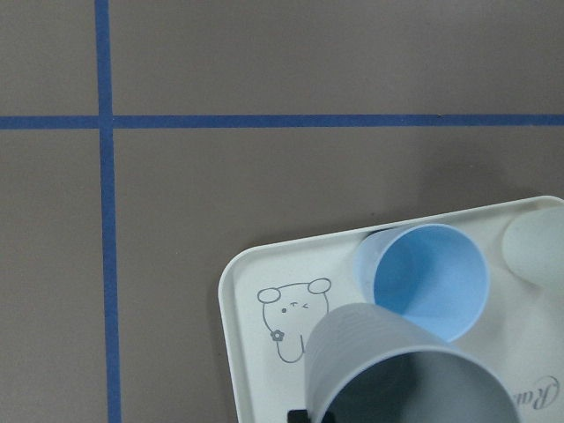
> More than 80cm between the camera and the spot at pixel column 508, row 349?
no
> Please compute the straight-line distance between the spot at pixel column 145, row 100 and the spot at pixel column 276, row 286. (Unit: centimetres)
17.5cm
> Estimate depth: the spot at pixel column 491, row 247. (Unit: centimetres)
34.2cm
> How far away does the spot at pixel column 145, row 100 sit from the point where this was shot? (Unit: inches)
12.3in
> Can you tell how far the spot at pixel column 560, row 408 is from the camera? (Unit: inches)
13.9in
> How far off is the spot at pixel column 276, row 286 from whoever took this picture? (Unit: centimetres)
32.4cm
